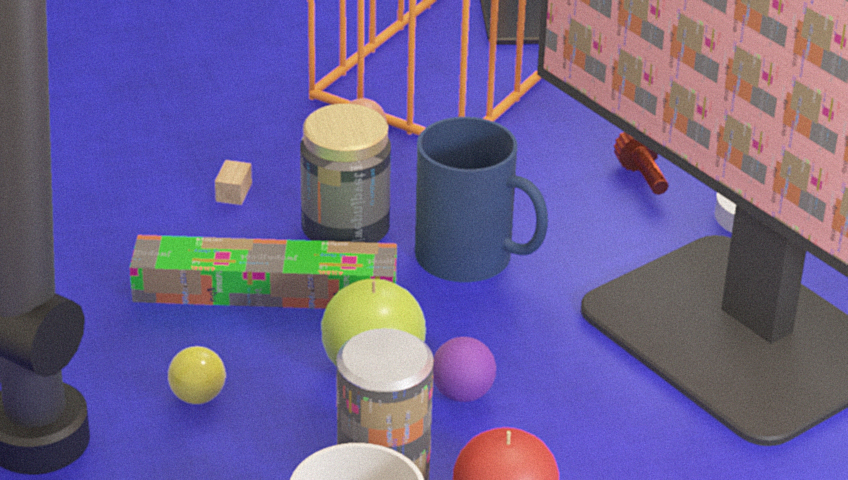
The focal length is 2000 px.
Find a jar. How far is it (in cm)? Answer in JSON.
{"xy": [345, 175], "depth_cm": 161.5}
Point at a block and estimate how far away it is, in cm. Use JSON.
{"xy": [233, 182], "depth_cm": 170.8}
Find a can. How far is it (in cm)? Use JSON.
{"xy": [386, 394], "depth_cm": 134.3}
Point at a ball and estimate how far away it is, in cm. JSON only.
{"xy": [196, 375], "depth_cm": 147.9}
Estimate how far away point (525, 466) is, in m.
1.364
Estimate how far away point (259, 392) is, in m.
1.519
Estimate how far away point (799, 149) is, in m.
1.444
